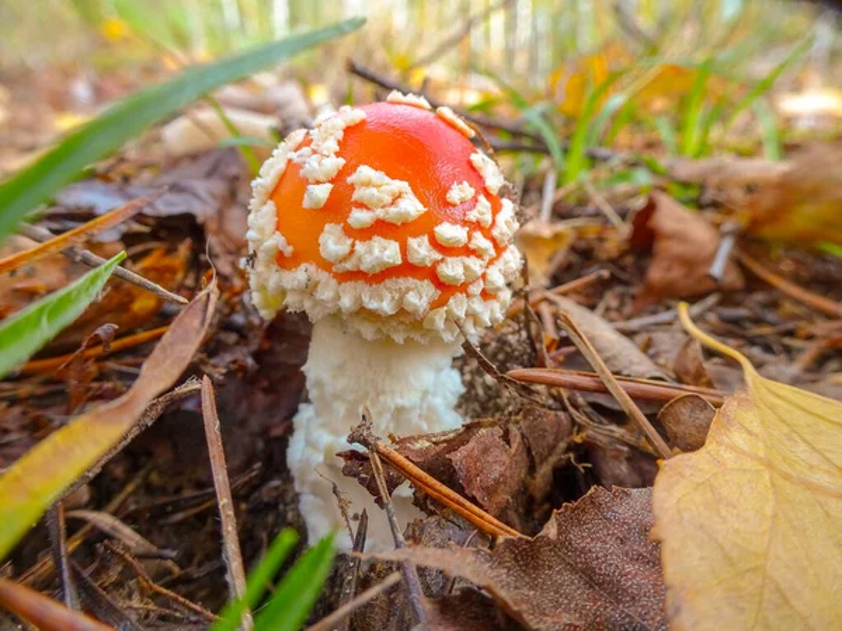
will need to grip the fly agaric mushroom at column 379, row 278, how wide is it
43 millimetres
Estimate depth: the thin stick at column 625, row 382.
147 millimetres
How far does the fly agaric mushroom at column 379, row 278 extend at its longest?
75 millimetres
